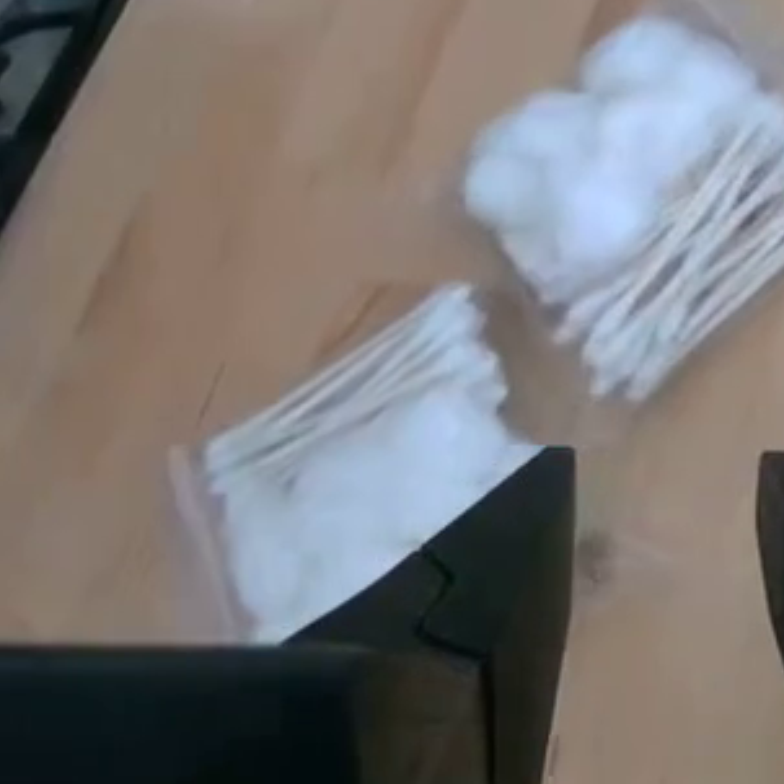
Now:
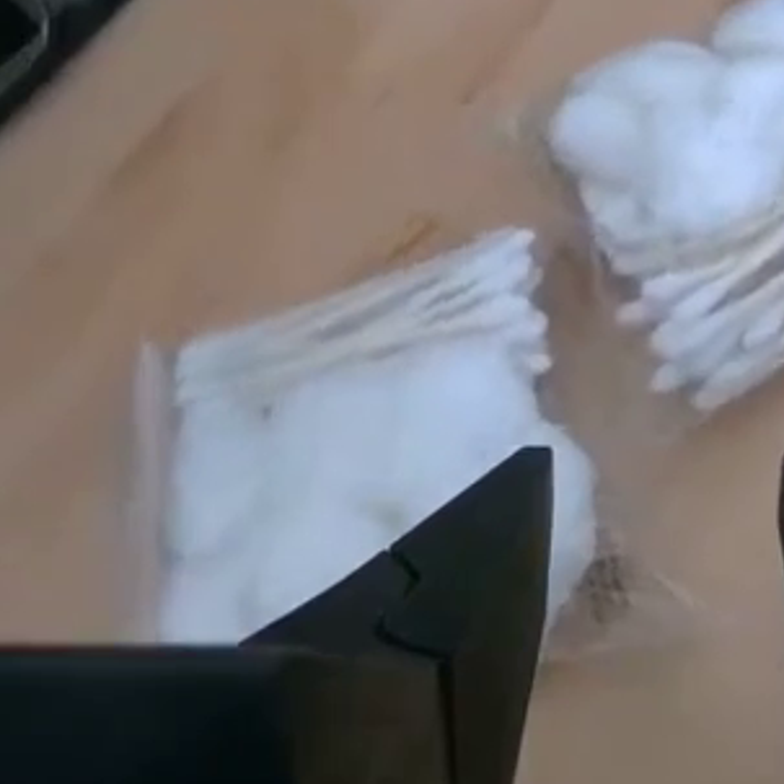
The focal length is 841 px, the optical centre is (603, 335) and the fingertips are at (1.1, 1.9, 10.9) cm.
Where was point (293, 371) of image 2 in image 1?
[301, 446]
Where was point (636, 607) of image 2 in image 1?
[618, 569]
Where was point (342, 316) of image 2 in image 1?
[329, 391]
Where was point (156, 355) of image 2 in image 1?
[186, 456]
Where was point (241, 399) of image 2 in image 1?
[267, 479]
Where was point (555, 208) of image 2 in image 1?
[482, 258]
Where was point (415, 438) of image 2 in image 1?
[415, 480]
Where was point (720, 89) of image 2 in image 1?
[594, 134]
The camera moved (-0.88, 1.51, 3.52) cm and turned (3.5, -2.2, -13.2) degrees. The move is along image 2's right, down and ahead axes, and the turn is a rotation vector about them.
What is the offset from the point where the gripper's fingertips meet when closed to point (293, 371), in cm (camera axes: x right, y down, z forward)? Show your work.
Same point in image 1: (301, 446)
Lens distortion: small
With the camera's turn undone = (301, 446) rotated by (-3.5, 2.2, 13.2) degrees = (312, 428)
Disparity in y = 428 - 371 = 57 px
Pixels from centre = 428 - 335 = 93 px
Depth = (focal length * move down - pixels from centre * move ahead) / disparity = (841 * 1.51 - 93 * 3.52) / 57 = (1269.91 - 327.36) / 57 = 942.55 / 57 = 16.5 cm
Right of the camera = (x - centre x) * depth / focal length = (293 - 603) * 16.5 / 841 = -6.1 cm
Down from the camera = (y - centre y) * depth / focal length = (371 - 335) * 16.5 / 841 = 0.7 cm
Offset = (right, down, depth) - fingertips = (-6.1, 0.7, 16.5) - (1.1, 1.9, 10.9) = (-7.2, -1.2, 5.6) cm
Between the fingers? no
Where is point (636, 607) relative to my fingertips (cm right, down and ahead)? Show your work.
Same point in image 1: (618, 569)
Lens distortion: small
With the camera's turn undone = (618, 569) rotated by (-3.5, 2.2, 13.2) degrees = (590, 626)
Disparity in x = 590 - 636 = -46 px
Pixels from centre = 590 - 603 = -13 px
Depth = (focal length * move right - pixels from centre * move ahead) / disparity = (841 * (-0.88) - (-13) * 3.52) / (-46) = (-740.08 - (-45.76)) / (-46) = -694.32 / (-46) = 15.1 cm
Right of the camera = (x - centre x) * depth / focal length = (636 - 603) * 15.1 / 841 = 0.6 cm
Down from the camera = (y - centre y) * depth / focal length = (607 - 335) * 15.1 / 841 = 4.9 cm
Offset = (right, down, depth) - fingertips = (0.6, 4.9, 15.1) - (1.1, 1.9, 10.9) = (-0.5, 3.0, 4.2) cm
Between the fingers? no
